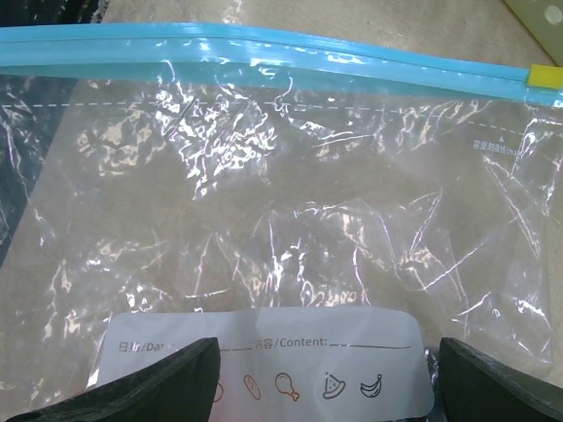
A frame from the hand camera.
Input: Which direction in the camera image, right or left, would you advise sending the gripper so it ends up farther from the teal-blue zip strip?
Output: Right.
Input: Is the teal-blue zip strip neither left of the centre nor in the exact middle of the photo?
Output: No.
